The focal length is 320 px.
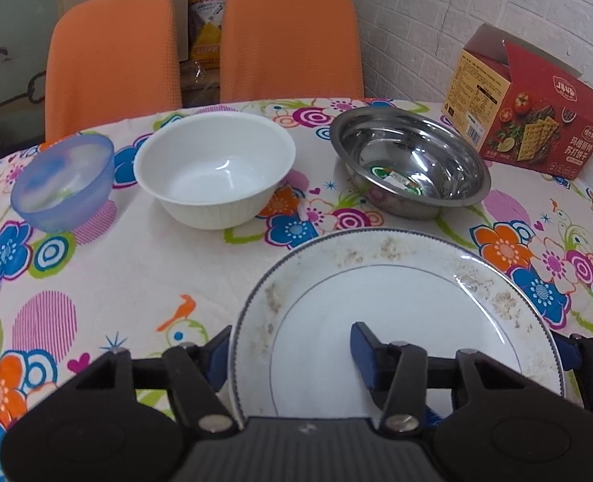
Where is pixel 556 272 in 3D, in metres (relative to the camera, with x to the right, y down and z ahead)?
(0.249, 0.028, 0.228)

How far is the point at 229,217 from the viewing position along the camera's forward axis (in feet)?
0.647

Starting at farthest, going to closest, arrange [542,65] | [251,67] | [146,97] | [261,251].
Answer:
[251,67], [146,97], [542,65], [261,251]

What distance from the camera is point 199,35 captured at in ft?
2.783

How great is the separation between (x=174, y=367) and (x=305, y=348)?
86mm

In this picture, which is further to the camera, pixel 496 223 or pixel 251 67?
pixel 251 67

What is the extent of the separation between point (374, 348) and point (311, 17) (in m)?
0.808

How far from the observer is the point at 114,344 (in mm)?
161

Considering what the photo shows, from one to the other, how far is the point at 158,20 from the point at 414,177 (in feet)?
2.131

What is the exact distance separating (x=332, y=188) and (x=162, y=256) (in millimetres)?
147

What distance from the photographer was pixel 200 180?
25.6cm

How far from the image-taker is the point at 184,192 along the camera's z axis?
0.246 meters

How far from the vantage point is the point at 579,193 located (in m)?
0.334

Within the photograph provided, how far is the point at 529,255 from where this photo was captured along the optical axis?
23.9 cm

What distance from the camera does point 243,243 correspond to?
0.719 feet

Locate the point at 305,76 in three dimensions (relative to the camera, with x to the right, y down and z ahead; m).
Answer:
(0.020, -0.419, 0.730)

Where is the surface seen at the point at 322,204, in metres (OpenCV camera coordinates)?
(0.021, -0.029, 0.252)

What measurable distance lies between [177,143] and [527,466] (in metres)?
0.270

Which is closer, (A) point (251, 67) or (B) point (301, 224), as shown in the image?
(B) point (301, 224)

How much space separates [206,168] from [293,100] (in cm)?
17.6

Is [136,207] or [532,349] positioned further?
[136,207]

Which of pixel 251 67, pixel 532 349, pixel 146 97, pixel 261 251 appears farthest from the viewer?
pixel 251 67

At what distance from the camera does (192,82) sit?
0.862 m
